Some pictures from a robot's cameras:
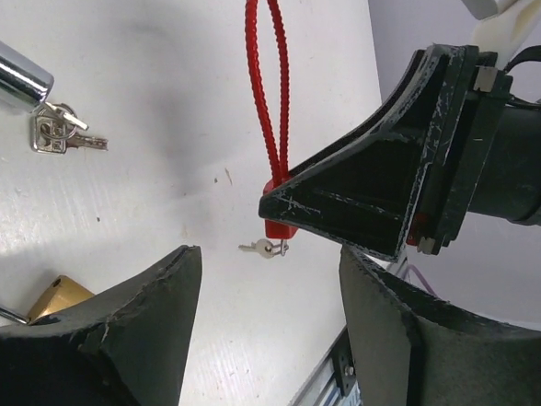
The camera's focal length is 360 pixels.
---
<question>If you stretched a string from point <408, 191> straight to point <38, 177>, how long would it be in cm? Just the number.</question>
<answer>18.1</answer>
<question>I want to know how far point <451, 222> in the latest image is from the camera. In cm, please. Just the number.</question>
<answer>17.0</answer>
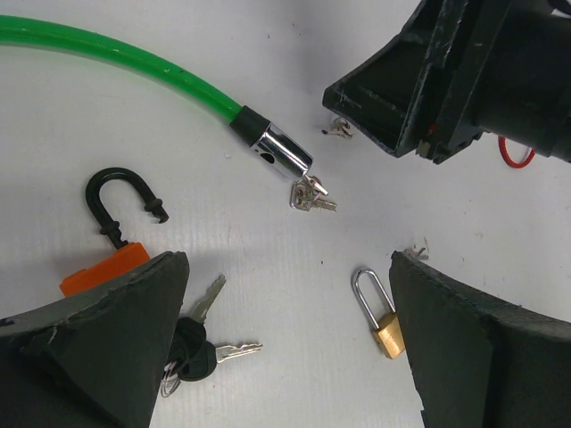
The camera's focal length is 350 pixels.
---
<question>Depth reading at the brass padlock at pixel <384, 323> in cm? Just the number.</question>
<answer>27.6</answer>
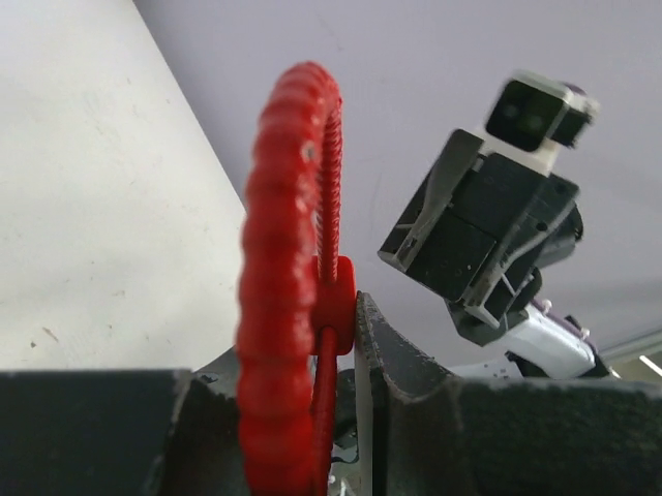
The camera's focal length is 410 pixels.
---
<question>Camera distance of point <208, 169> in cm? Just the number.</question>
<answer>68.8</answer>
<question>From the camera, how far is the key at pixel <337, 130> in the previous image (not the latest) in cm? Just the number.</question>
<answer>27.5</answer>
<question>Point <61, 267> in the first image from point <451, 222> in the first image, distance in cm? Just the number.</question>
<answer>19.5</answer>
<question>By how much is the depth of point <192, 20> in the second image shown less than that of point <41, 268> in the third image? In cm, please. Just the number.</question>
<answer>9.9</answer>
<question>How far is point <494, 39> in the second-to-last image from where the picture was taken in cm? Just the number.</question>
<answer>14.7</answer>
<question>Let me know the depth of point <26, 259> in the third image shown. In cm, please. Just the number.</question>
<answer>31.3</answer>
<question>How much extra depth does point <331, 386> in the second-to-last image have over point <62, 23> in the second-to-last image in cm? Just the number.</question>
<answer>6.7</answer>
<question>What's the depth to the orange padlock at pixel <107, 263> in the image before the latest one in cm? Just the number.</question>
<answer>17.1</answer>
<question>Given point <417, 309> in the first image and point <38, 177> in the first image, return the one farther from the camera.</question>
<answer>point <38, 177> in the first image</answer>
